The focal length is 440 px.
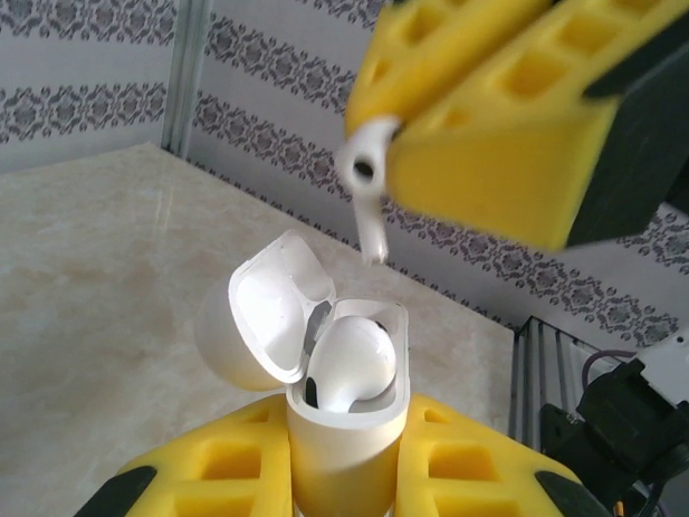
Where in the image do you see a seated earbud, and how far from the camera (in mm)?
[354,358], 74 mm

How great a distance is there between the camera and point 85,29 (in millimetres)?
597

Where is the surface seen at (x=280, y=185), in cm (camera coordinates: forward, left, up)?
(81.6, 11.8, 13.4)

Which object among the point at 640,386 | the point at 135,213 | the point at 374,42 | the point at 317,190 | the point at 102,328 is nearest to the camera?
the point at 374,42

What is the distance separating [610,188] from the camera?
0.279 feet

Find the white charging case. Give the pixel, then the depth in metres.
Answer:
(346, 442), 0.068 metres

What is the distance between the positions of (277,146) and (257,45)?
6.64 inches

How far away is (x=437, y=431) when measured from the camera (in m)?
0.074

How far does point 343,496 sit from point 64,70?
28.21 inches

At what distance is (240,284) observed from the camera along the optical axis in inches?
2.93

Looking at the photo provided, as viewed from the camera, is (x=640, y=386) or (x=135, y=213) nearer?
(x=640, y=386)

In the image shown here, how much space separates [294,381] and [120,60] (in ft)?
2.493

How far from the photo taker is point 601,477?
1.335ft

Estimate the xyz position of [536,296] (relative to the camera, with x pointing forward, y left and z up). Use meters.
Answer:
(0.716, -0.314, -0.062)

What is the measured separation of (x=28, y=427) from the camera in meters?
0.320

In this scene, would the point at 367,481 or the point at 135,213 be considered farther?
the point at 135,213

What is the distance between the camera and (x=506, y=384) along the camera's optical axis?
559 mm

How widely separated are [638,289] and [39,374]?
2.485 feet

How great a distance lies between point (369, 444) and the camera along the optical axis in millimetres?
69
